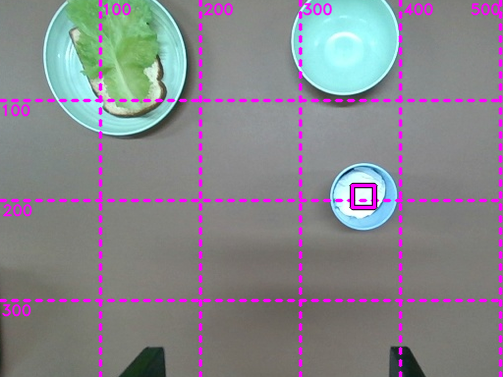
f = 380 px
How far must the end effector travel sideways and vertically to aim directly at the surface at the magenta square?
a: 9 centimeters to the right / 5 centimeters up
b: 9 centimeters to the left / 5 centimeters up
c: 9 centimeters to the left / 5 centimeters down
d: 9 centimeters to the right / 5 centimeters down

a

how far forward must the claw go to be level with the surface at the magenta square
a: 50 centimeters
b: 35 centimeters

b

